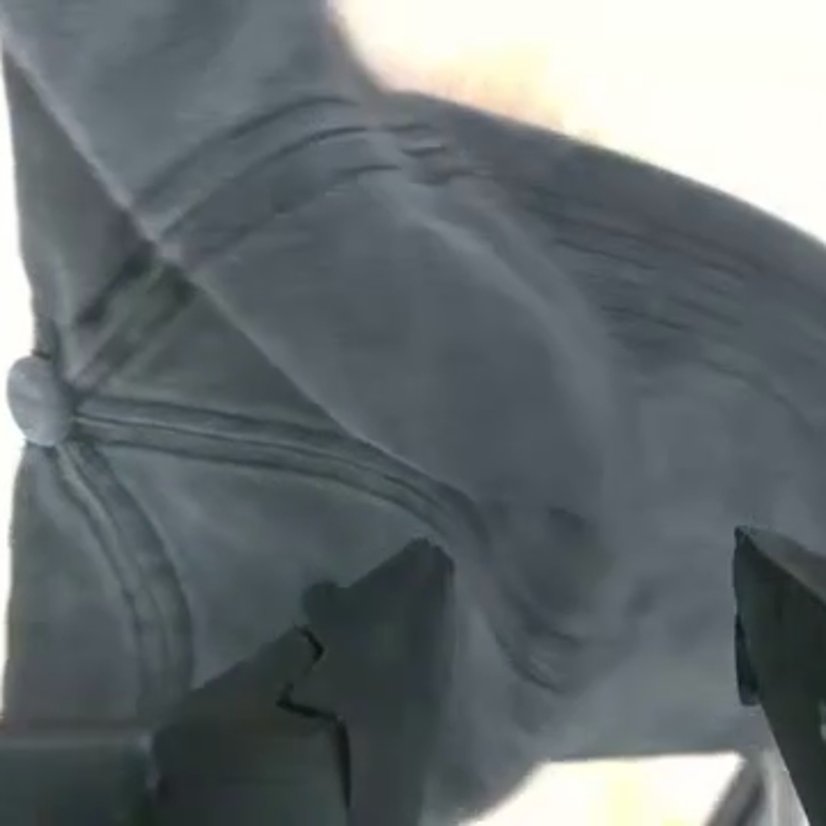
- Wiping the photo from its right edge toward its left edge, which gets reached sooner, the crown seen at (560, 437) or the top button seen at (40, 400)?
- the crown
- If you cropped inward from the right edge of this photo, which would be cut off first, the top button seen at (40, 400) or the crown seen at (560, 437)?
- the crown
